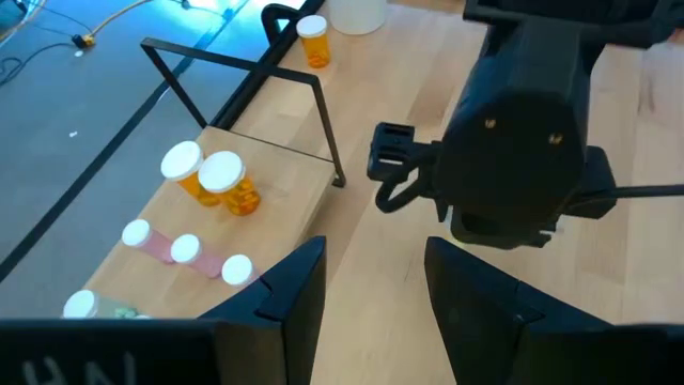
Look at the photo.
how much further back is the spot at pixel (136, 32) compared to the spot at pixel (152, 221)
178.1 cm
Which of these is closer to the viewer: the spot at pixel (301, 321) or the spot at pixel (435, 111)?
the spot at pixel (301, 321)
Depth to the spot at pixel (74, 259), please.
142.1 cm
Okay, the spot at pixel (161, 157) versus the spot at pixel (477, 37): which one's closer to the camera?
the spot at pixel (477, 37)
